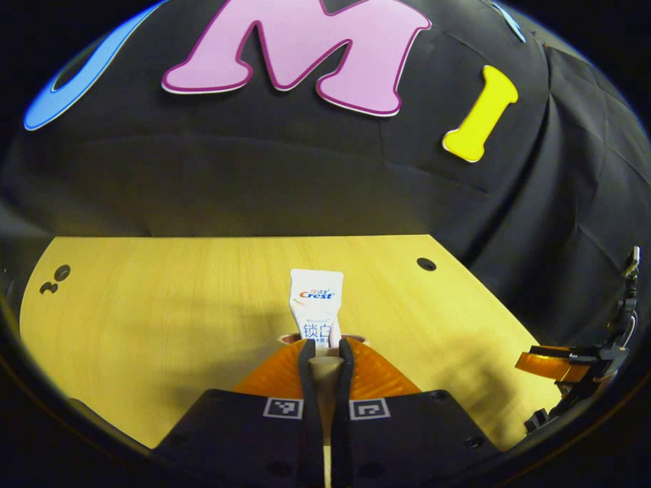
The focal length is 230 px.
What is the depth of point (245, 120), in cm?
27.2
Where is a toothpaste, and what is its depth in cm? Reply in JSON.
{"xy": [316, 313], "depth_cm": 15.3}
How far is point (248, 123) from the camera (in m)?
0.279
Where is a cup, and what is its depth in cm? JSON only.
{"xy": [325, 364], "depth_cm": 10.3}
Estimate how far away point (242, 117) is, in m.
0.266
